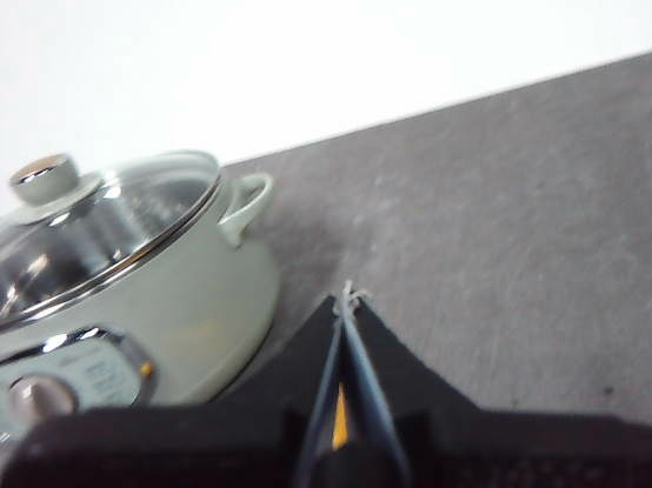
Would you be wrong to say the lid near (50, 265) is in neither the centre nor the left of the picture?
yes

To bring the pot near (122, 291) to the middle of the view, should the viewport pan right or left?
left

